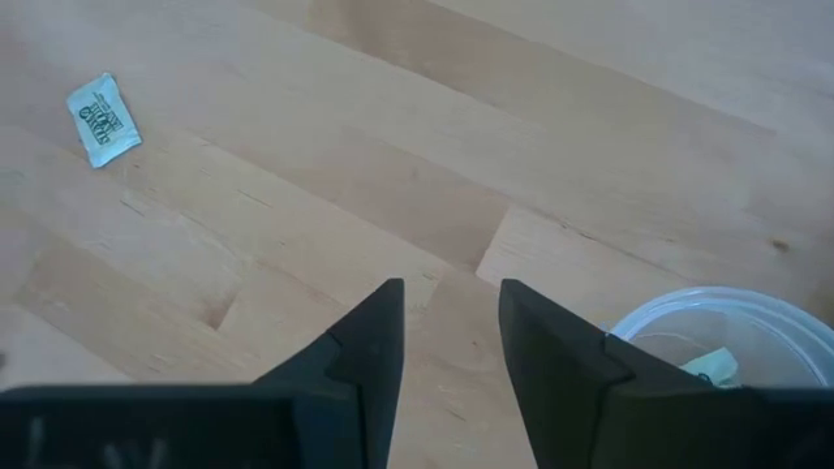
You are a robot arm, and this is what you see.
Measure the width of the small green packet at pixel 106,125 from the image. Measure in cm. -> About 3.5 cm.
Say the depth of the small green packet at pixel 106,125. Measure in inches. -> About 10.8 in.
